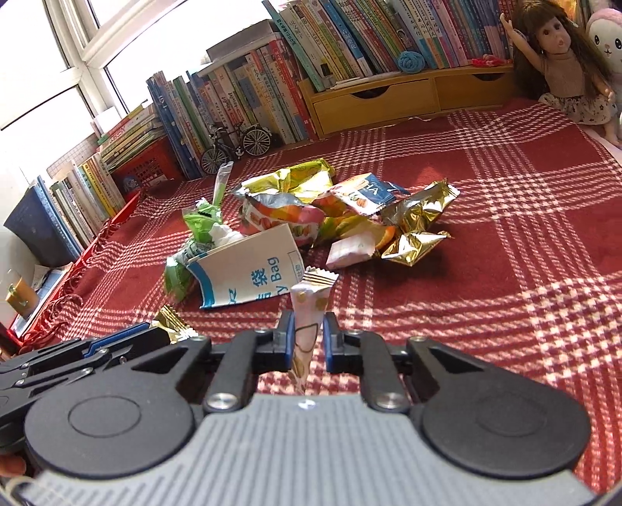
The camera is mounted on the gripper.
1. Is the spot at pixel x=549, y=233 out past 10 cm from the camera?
Yep
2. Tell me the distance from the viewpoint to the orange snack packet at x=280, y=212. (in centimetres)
25.1 cm
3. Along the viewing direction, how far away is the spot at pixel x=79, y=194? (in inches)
22.5 in
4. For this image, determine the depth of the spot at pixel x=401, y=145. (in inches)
16.1 in
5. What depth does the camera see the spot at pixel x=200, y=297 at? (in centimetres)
30.0 cm
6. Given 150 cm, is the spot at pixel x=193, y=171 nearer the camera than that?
Yep
